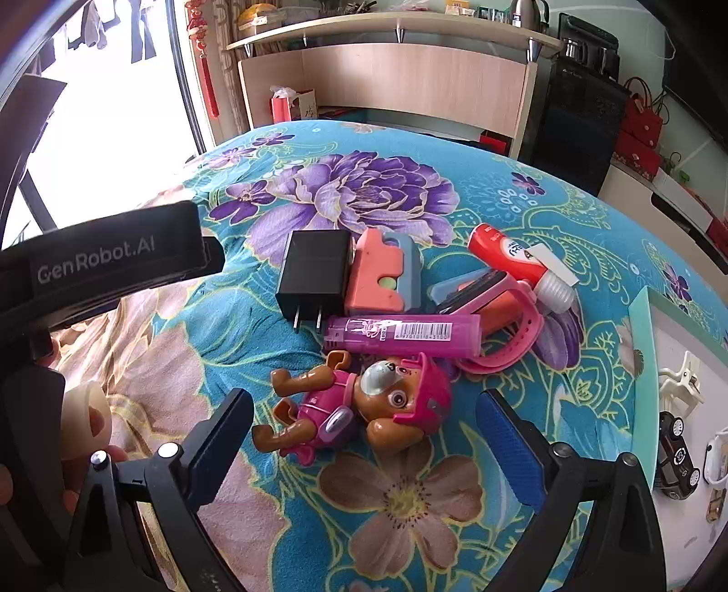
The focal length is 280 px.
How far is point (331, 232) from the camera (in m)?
0.17
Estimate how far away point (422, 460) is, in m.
0.12
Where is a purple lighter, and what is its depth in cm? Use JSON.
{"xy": [438, 336], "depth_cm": 11.7}
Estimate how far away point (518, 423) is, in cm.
8.0
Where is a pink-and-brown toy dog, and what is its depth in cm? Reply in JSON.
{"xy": [403, 399], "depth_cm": 10.5}
